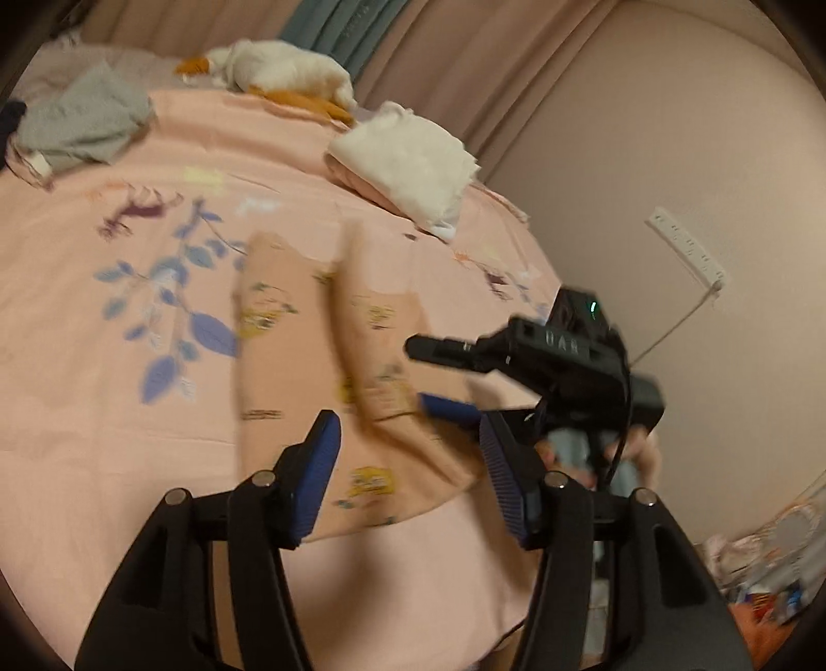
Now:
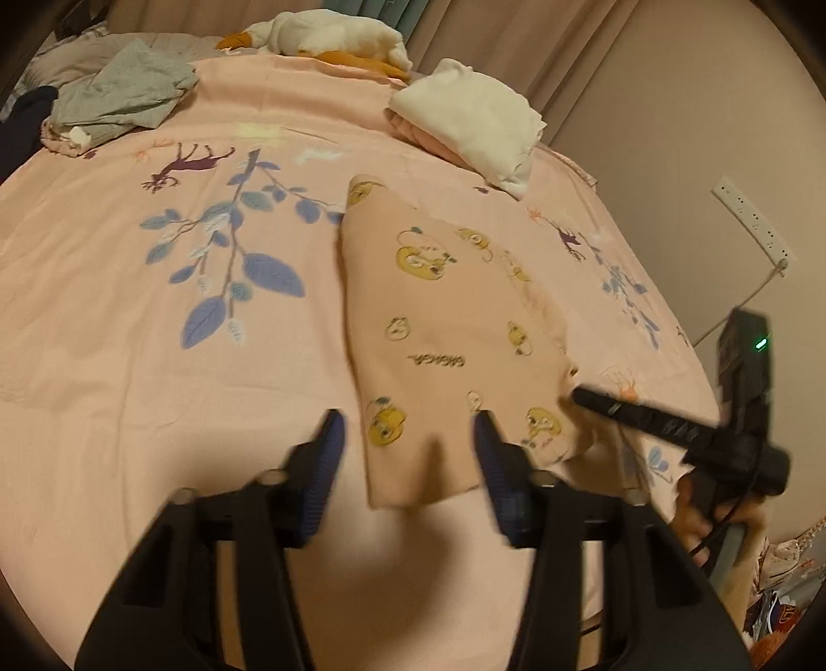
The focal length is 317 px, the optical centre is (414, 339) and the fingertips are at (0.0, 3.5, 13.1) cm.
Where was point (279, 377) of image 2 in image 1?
[224, 431]
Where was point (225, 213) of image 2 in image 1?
[172, 269]
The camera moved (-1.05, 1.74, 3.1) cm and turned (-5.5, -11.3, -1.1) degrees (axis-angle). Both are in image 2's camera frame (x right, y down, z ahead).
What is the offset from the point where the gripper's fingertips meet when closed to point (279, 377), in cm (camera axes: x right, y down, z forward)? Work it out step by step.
In image 1: (224, 431)
Lens distortion: too large to triangulate
Depth ≈ 15.7 cm
Right of the camera ≈ -7.1 cm
Down from the camera ≈ 2.0 cm
Offset = (right, down, depth) - fingertips = (-7.1, 2.0, 15.7) - (0.0, 3.5, 13.1) = (-7.1, -1.5, 2.6) cm
Between the fingers? no
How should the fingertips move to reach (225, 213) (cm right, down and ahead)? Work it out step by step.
In image 1: (172, 269)
Lens distortion: too large to triangulate
Depth ≈ 21.6 cm
Right of the camera ≈ -15.8 cm
Down from the camera ≈ -10.5 cm
Offset = (right, down, depth) - fingertips = (-15.8, -10.5, 21.6) - (0.0, 3.5, 13.1) = (-15.8, -14.0, 8.5) cm
Between the fingers? no
